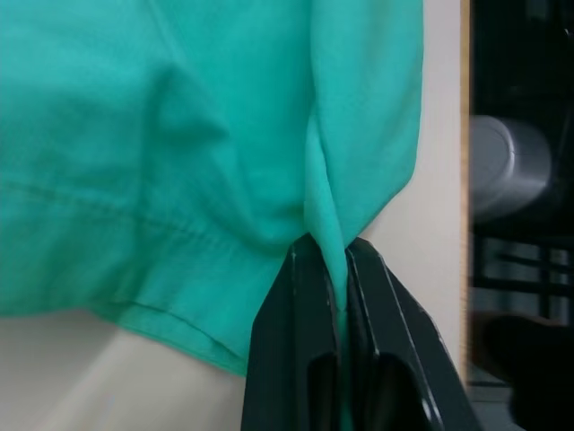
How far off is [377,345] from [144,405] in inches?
2.75

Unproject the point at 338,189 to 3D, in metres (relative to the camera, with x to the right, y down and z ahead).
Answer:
(0.012, -0.006, 0.080)

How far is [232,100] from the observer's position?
9.5cm

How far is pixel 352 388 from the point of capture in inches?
2.61

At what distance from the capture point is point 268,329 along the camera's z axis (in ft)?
0.207

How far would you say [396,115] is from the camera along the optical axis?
0.313 feet

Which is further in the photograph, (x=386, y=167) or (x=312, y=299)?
(x=386, y=167)

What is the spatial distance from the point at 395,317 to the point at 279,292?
2.2 centimetres

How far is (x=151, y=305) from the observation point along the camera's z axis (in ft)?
0.300

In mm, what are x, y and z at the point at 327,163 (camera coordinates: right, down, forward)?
(9, -11, 79)

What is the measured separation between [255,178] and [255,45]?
37mm

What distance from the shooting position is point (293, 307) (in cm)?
6.5

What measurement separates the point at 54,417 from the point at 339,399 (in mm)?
78

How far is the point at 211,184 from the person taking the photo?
0.293 ft

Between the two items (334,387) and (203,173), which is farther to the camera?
(203,173)

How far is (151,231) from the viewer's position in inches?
3.45

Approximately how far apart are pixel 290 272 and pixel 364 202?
0.093ft

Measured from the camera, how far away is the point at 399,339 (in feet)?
0.199

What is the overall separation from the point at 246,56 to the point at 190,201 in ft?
0.140

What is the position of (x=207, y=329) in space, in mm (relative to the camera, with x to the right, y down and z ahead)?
(-20, 30, 92)

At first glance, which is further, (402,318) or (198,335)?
(198,335)
